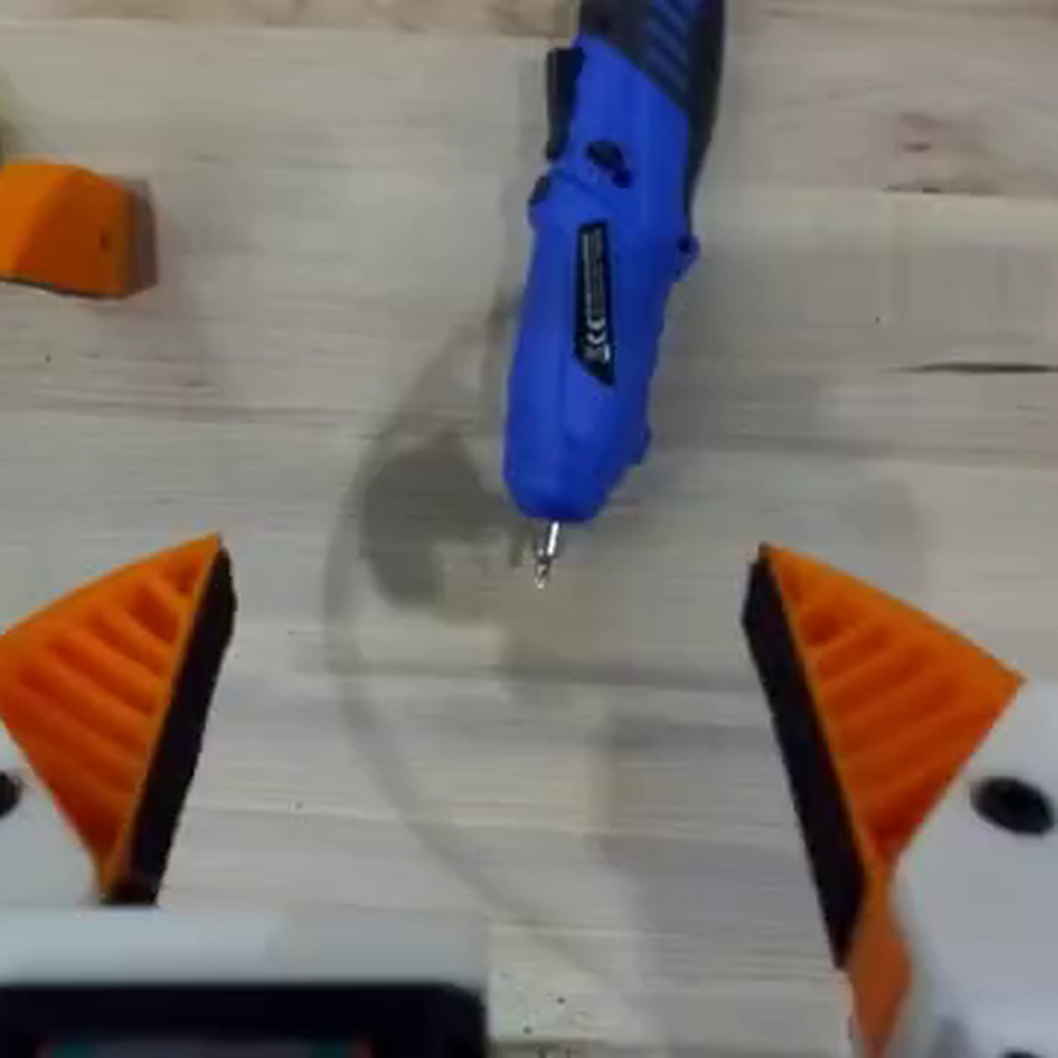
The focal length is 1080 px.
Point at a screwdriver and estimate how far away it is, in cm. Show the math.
Position in the image: (633, 83)
Opposite edges: (527, 279), (667, 296)
Apparent span = √((667 - 527)² + (296 - 279)²) = 141 px
True span ≈ 4.5 cm
Distance = focal length × true span / apparent span = 1080 × 4.5 / 141 = 34.5 cm
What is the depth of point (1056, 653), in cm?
38.5
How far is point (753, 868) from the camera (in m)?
0.400
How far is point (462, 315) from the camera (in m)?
0.379
